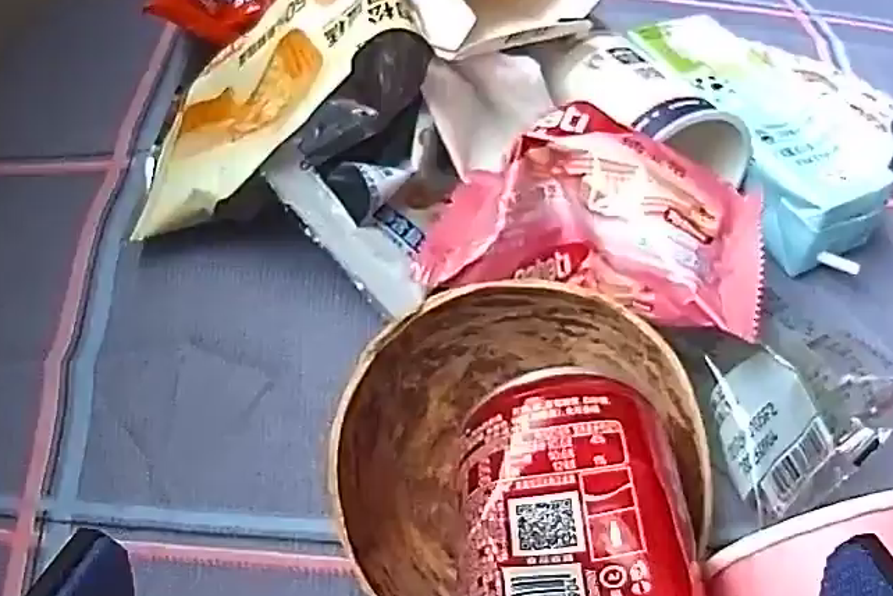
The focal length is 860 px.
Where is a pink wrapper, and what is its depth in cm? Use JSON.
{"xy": [590, 204], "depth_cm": 24.1}
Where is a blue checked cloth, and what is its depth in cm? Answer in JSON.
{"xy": [25, 373], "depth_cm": 25.5}
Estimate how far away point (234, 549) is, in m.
0.225
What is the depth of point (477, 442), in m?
0.200
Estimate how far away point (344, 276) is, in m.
0.287
